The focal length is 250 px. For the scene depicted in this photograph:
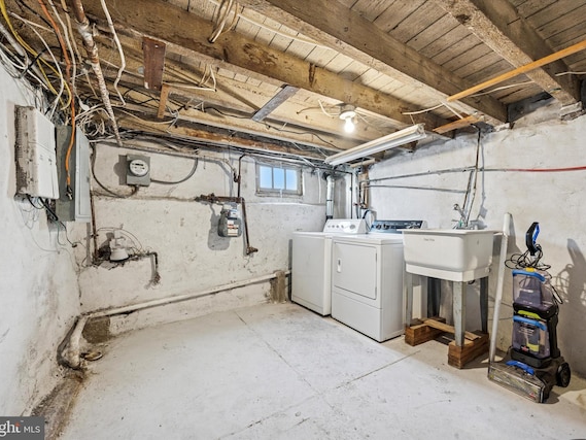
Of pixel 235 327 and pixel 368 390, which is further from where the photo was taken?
pixel 235 327

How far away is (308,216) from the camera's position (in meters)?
3.96

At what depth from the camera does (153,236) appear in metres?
2.92

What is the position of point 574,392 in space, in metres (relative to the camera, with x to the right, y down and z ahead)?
(1.94, 1.18, 1.66)

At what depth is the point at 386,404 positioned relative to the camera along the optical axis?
1596 mm

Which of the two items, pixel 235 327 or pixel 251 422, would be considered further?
pixel 235 327

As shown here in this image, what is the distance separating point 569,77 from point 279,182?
3.02m

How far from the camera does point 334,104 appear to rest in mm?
2118

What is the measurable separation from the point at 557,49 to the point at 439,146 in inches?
53.7

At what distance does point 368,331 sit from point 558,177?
6.83 ft

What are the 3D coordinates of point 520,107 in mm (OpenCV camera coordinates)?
(2058, -1015, 2186)

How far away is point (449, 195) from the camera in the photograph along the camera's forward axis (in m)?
2.71

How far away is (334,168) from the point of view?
13.3 feet

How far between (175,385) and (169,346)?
640 mm

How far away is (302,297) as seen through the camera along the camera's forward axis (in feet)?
11.2

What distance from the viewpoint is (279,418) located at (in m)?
1.51

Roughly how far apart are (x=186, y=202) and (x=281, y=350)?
200 cm

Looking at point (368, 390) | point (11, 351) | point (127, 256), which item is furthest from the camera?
point (127, 256)

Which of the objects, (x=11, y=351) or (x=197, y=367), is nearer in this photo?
(x=11, y=351)

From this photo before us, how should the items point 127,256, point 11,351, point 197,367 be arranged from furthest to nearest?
point 127,256
point 197,367
point 11,351

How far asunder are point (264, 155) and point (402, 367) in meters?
2.82

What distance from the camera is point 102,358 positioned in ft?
7.29

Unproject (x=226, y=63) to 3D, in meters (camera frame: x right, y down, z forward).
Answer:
(-0.37, -0.88, 1.43)
